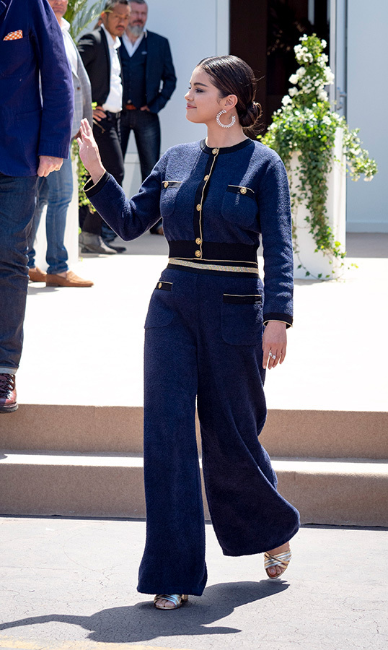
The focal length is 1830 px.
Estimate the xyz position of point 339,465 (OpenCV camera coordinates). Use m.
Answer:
(0.52, 0.51, 6.60)

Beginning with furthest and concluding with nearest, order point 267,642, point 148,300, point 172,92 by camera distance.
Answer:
point 172,92 → point 148,300 → point 267,642

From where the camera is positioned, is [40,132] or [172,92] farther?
[172,92]

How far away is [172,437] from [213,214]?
0.63 m

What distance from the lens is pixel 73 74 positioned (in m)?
11.3

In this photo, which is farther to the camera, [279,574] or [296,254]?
[296,254]

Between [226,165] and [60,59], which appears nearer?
[226,165]

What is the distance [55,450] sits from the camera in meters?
7.03

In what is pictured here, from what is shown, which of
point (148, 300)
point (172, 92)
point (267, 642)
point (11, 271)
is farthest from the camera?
point (172, 92)

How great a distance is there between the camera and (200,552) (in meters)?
5.04

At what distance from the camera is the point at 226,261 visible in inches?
202

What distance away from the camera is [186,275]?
5.16m

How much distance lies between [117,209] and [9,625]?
1302mm

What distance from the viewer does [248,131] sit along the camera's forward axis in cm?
544

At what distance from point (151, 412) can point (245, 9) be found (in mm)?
16432

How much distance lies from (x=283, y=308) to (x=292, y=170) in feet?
26.5

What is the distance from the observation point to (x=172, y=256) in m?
5.30

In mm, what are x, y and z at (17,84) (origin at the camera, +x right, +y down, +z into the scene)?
(-665, -907, 6899)

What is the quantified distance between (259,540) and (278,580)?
0.55 feet

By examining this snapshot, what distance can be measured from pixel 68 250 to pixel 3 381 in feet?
22.0

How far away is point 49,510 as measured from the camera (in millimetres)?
6631

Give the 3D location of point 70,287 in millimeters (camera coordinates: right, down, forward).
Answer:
(-827, -248, 12231)

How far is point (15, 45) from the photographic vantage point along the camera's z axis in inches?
270
